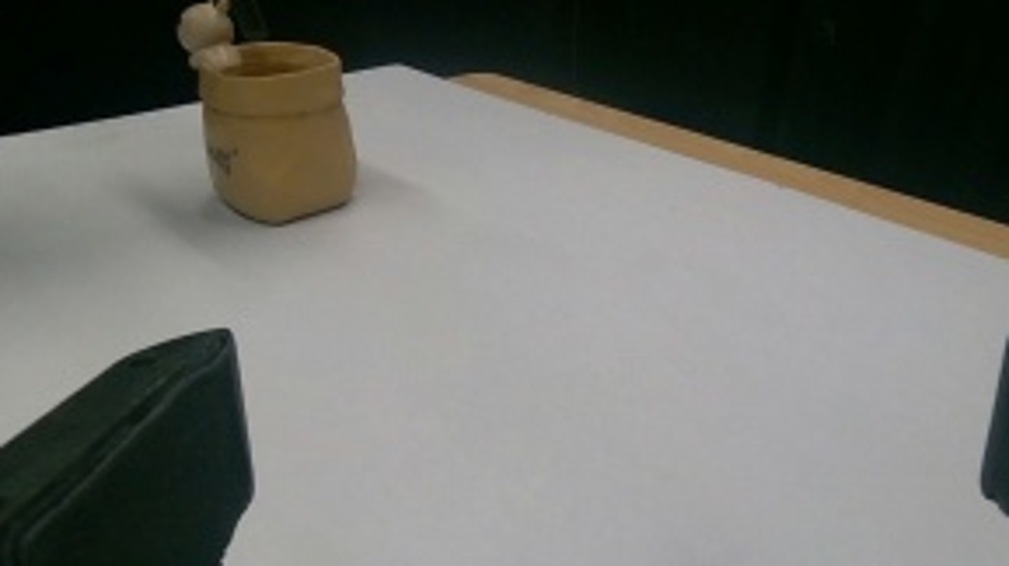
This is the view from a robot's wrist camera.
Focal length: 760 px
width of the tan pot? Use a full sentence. The tan pot is approximately 7.3 cm in width.
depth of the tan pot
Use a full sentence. The tan pot sits 37.7 cm from the camera.
